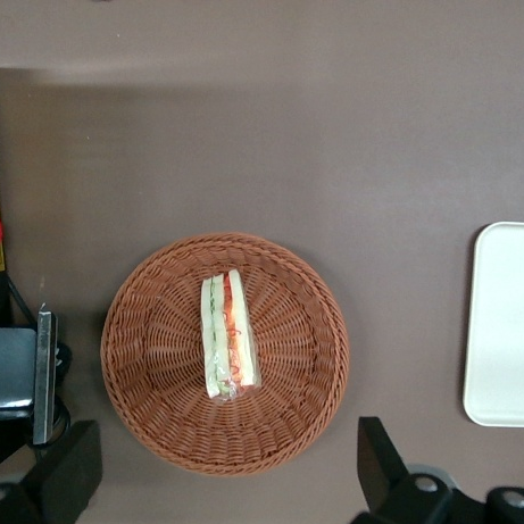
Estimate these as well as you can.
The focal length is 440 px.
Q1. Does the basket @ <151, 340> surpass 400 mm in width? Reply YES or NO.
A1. NO

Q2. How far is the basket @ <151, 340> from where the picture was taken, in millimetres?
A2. Looks like 565 mm.

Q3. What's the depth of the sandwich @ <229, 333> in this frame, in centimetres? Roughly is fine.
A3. I'd say 48 cm.

